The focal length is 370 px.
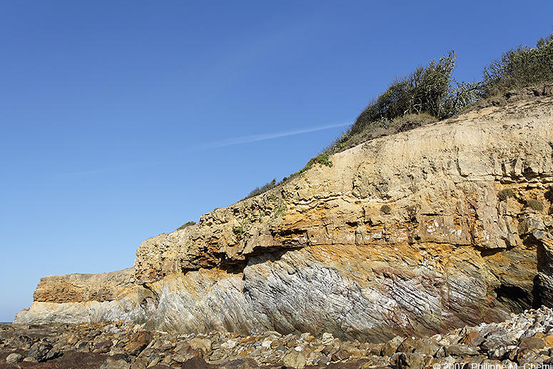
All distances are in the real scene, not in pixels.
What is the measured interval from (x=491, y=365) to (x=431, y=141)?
27.2 feet

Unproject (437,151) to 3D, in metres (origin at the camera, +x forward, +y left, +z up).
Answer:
(13.69, -5.89, 1.21)

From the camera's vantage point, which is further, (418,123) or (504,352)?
(418,123)

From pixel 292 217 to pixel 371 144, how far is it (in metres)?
4.52

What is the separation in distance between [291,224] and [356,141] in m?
5.40

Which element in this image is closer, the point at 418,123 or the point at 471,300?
the point at 471,300

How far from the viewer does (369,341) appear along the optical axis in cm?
1293

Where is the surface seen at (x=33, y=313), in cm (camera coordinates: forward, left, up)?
(3007, 1965, -1044)

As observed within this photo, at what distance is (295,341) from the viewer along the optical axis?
13.8 meters

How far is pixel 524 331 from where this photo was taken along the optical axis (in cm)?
940

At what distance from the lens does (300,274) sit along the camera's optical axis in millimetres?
14633

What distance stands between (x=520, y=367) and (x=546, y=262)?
459 cm

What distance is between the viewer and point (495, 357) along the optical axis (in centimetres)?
850

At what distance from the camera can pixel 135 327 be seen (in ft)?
74.8

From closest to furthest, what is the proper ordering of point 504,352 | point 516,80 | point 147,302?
point 504,352, point 516,80, point 147,302

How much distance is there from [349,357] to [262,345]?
13.4 feet

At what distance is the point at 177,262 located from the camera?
20827 mm

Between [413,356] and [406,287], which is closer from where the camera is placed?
[413,356]

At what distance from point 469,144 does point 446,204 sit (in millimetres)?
2415

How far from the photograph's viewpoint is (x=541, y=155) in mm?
11835

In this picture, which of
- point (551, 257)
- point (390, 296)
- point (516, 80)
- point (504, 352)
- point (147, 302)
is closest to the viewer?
point (504, 352)

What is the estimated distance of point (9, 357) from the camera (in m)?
16.5

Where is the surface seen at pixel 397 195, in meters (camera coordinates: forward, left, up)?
(13.67, -4.41, -0.41)
